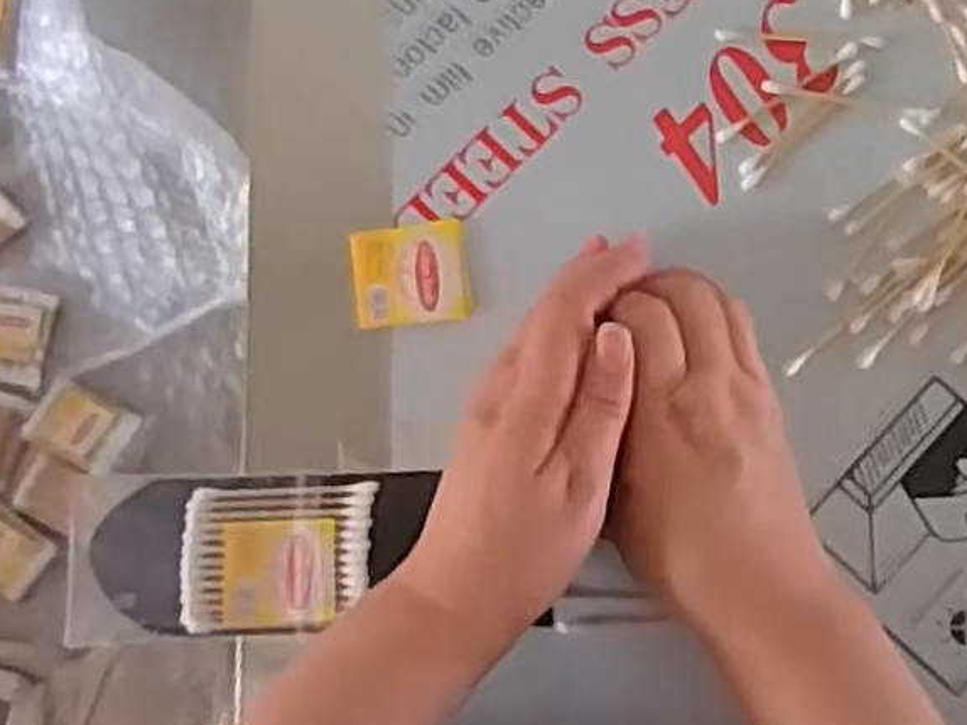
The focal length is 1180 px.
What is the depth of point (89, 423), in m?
0.89
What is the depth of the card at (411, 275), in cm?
48.6
